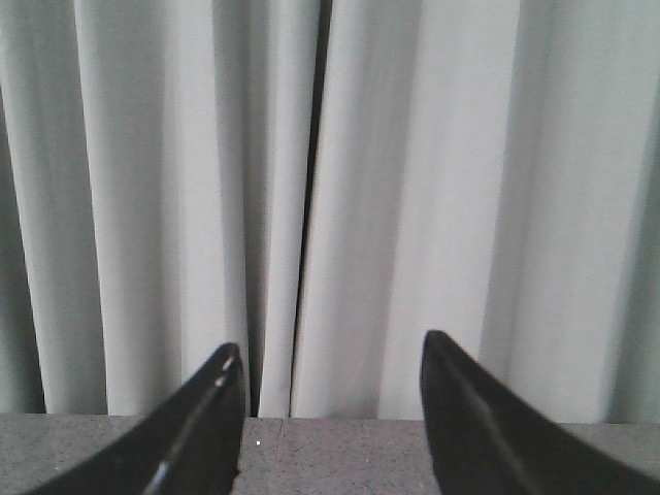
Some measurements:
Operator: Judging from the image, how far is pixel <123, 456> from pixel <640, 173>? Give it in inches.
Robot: About 25.8 inches apart.
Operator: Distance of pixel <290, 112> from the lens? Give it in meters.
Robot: It's roughly 0.562 meters from the lens.
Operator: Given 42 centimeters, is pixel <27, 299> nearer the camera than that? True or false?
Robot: false
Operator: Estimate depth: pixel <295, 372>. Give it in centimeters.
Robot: I'd estimate 65.5 centimeters.
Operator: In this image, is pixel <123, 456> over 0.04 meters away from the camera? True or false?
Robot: true
